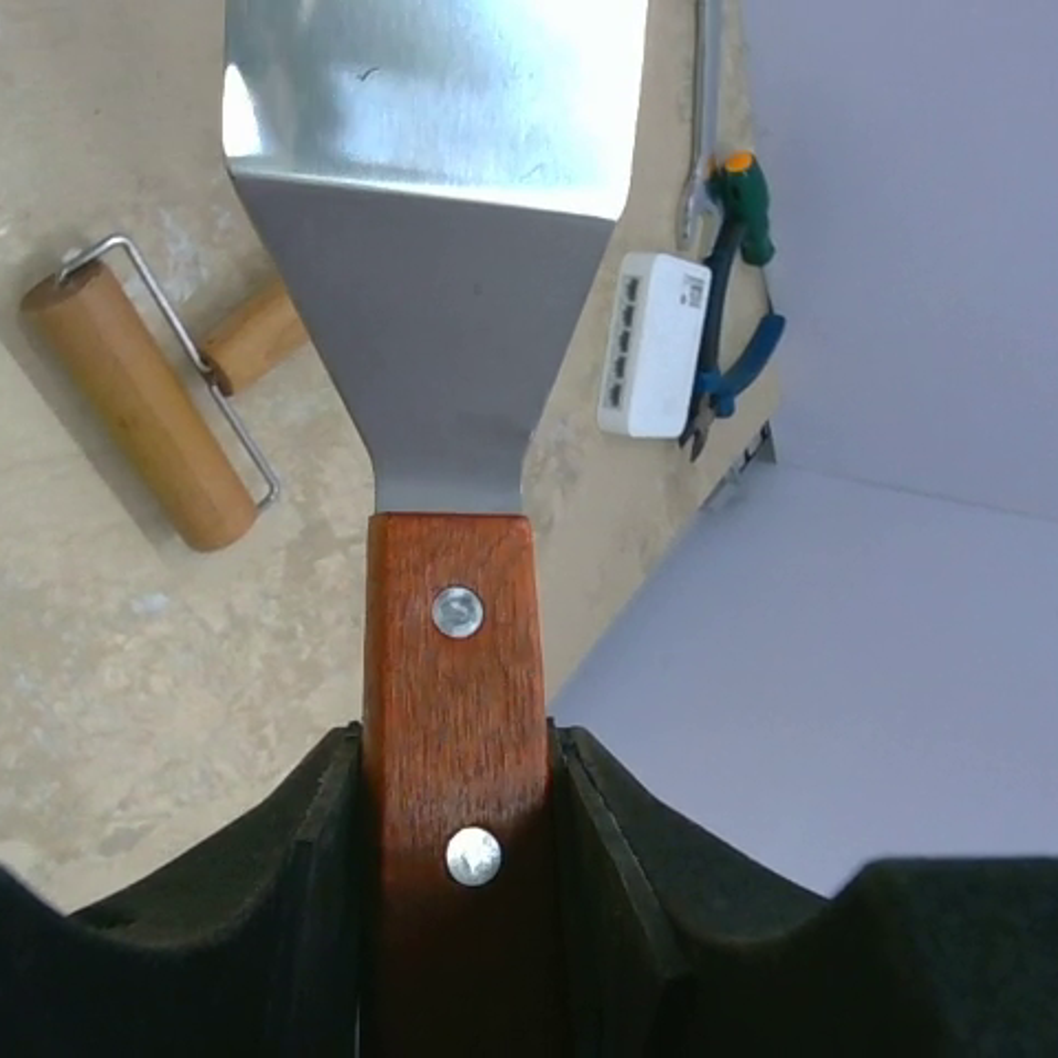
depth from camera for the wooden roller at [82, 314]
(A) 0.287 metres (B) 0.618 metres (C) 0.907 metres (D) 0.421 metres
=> A
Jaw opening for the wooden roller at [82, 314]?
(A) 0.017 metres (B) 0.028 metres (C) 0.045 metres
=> B
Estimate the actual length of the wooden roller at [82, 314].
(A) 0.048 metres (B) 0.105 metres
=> B
